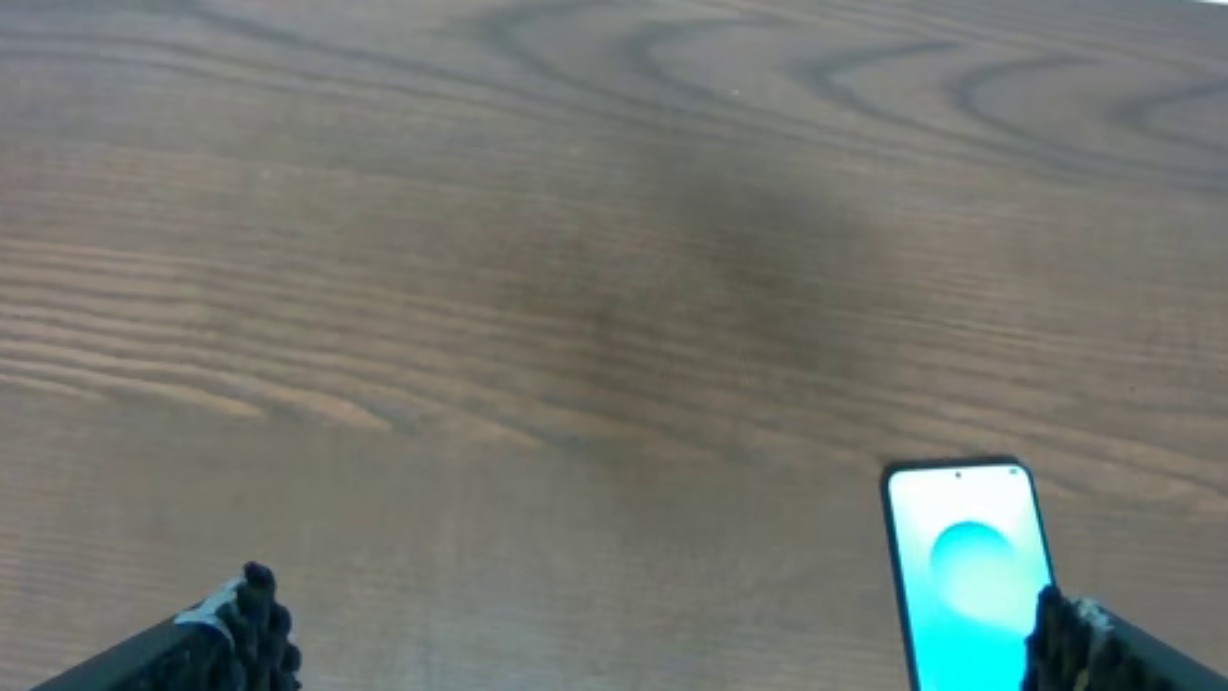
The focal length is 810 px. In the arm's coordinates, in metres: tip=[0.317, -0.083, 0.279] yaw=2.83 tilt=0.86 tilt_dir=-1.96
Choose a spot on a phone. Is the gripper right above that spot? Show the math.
Phone: at (972, 567)
Where the gripper would land: (602, 688)
Gap right in the image ≈ 0.172 m
Gap up in the image ≈ 0.055 m
Image right, in the arm's axes = (cos(yaw), sin(yaw)) = (cos(2.83), sin(2.83)) = (-0.952, 0.307)
Image up, in the arm's axes = (-sin(yaw), cos(yaw)) = (-0.307, -0.952)
Move = gap right · image right + gap up · image up = 0.172 · (-0.952, 0.307) + 0.055 · (-0.307, -0.952) = (-0.181, 0.000) m
Goal = tip + move = (0.317, -0.083) + (-0.181, 0.000) = (0.136, -0.083) m
Length of the move = √((-0.181)² + 0.000²) = 0.181 m
Lined up (within 0.02 m)? 0.181 ≥ 0.02, so no
